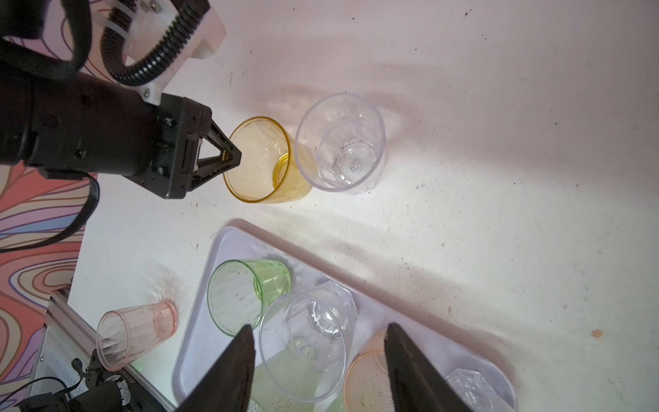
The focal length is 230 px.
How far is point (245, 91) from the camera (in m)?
0.367
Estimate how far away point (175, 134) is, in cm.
17.2
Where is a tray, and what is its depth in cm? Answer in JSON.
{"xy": [204, 344], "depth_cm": 34.7}
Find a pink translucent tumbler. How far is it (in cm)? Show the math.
Location: (131, 329)
Edge pixels: (121, 309), (148, 351)
Apparent span = sqrt((148 - 121)^2 + (351 - 309)^2) = 50 px
Physical span ≈ 7.0 cm
Depth = focal length * physical span / apparent span = 230 * 7.0 / 50 = 32.2 cm
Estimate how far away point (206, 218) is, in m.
0.371
